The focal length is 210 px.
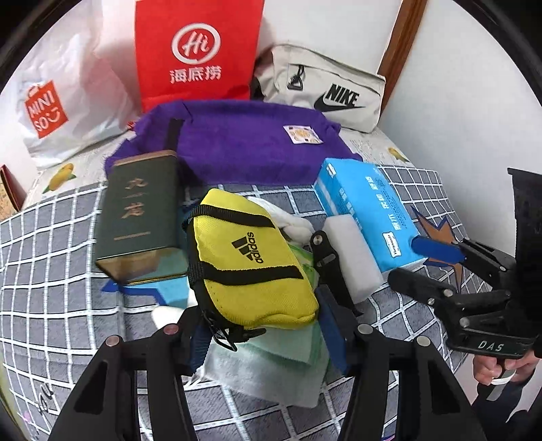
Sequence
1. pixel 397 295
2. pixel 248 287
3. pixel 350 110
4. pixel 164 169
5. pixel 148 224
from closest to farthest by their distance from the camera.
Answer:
pixel 248 287 → pixel 148 224 → pixel 164 169 → pixel 397 295 → pixel 350 110

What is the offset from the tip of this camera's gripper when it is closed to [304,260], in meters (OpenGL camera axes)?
(0.036, 0.011, -0.066)

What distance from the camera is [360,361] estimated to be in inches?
2.41

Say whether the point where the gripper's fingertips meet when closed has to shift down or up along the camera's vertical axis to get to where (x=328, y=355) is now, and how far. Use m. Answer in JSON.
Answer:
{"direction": "down", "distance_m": 0.070}

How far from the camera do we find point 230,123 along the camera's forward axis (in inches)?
13.47

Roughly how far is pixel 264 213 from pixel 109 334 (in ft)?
0.595

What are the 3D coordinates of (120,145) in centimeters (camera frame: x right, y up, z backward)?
(-18.7, 11.5, -19.7)

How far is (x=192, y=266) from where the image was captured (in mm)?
96

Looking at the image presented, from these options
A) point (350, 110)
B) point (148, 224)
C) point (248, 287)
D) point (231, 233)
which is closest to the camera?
point (248, 287)

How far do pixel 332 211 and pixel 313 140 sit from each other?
17.8 cm

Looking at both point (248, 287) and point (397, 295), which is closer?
point (248, 287)

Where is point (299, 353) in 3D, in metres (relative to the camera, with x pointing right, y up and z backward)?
(0.026, -0.093, -0.144)

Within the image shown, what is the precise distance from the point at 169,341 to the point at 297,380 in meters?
0.126

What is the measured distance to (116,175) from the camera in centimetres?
16.3

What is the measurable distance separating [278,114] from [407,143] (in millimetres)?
489

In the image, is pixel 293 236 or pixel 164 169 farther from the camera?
pixel 293 236

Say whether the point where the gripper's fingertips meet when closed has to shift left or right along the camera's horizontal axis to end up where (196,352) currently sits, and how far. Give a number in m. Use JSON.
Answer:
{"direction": "left", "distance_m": 0.028}

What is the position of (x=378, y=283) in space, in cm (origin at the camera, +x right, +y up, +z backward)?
(9.8, -4.2, -16.2)

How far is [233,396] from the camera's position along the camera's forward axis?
0.136m

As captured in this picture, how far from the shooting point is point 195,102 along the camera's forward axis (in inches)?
12.73

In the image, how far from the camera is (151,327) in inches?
6.08

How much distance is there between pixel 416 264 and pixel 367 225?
0.257 feet

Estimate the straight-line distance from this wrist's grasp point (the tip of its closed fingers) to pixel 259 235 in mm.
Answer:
35

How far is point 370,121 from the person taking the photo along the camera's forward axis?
1.406 ft

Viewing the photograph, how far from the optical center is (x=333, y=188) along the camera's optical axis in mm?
237

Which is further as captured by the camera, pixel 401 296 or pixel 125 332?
pixel 401 296

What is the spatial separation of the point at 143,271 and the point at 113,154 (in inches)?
6.17
